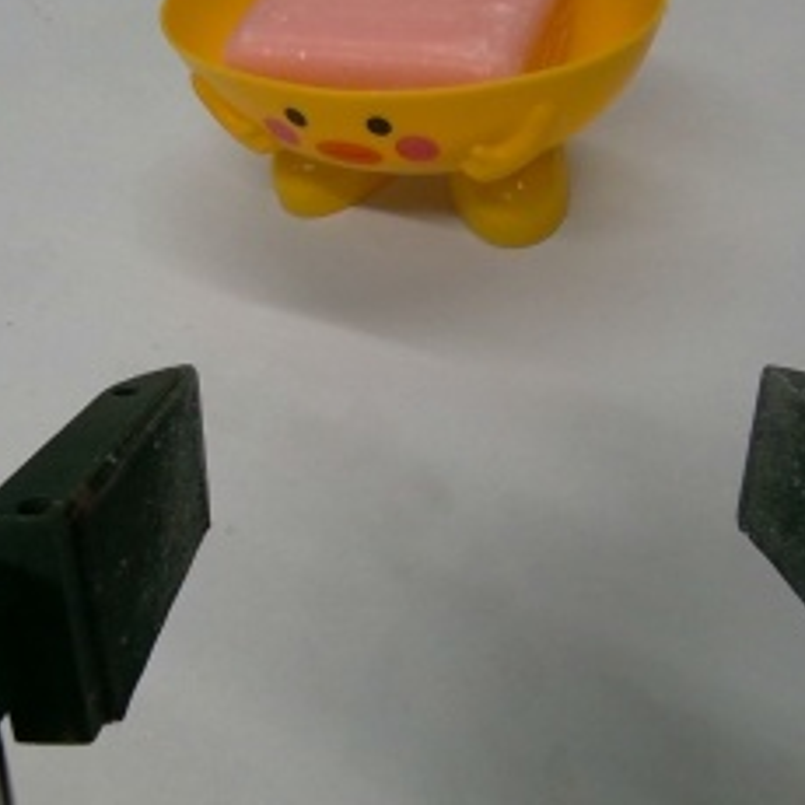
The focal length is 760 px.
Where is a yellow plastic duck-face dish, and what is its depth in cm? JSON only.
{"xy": [481, 131], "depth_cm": 16.4}
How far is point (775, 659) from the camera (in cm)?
14.1
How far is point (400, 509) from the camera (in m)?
0.17
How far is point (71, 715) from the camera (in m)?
0.07
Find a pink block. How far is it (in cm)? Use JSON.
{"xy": [365, 26], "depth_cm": 17.6}
